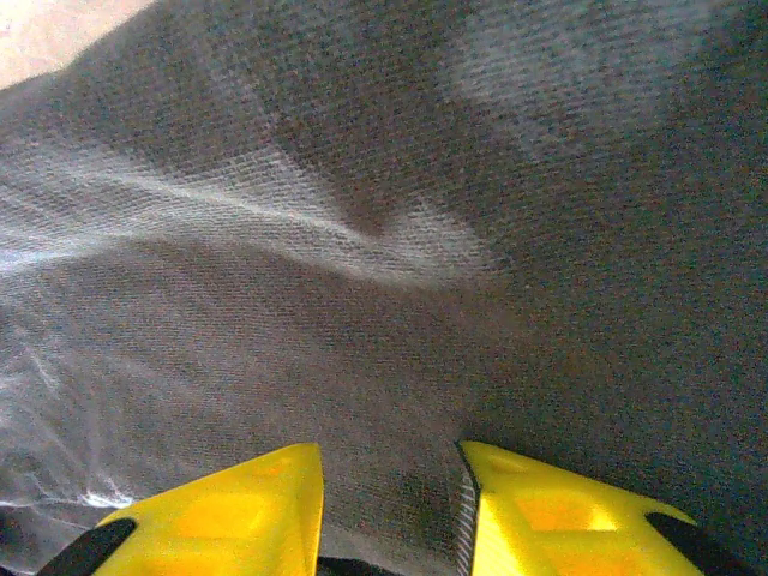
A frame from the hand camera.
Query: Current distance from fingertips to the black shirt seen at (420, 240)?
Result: 5.1 cm.
